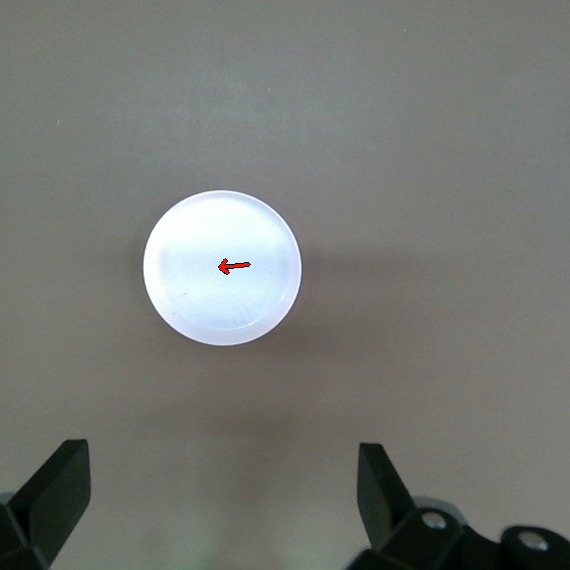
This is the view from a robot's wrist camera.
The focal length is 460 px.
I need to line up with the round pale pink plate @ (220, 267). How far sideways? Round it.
Left by 3 centimeters.
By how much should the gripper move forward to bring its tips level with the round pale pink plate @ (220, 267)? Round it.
40 centimeters.
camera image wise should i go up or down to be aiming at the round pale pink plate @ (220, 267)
Up.
